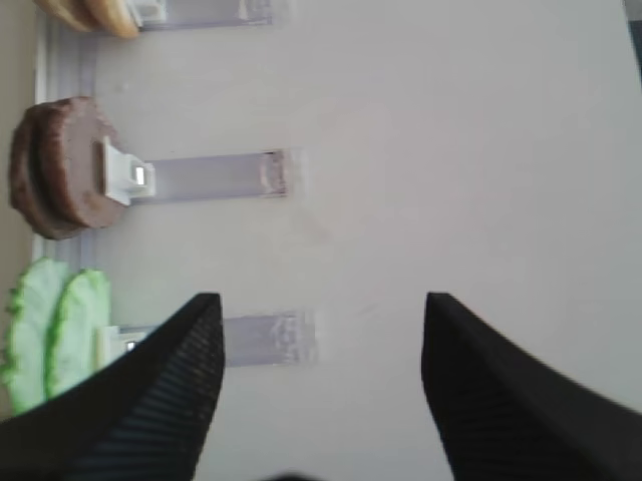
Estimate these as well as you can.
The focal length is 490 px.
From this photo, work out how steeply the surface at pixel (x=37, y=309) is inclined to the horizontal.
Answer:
Approx. 87 degrees.
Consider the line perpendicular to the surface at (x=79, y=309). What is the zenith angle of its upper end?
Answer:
Approx. 89 degrees.
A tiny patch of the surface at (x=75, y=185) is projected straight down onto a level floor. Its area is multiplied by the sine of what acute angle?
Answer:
Approx. 3 degrees.
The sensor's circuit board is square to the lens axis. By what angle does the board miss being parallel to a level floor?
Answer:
Approx. 9 degrees.
